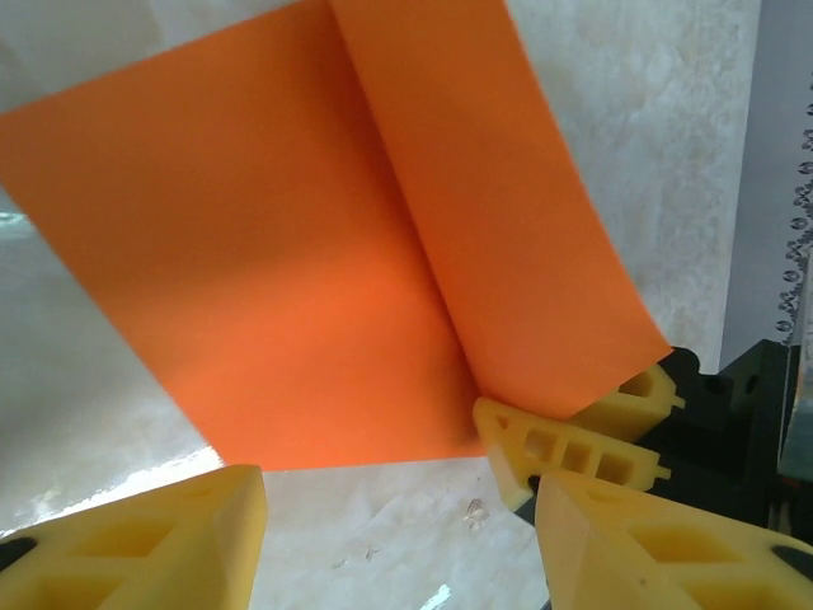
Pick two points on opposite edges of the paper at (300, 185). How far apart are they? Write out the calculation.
Physical span ≈ 14.7 cm
Endpoints: (235, 26), (414, 459)
Span in the image = sqrt((414 - 235)^2 + (459 - 26)^2) = 469 px
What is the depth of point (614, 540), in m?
0.065
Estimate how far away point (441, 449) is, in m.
0.197
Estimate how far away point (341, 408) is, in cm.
15.6
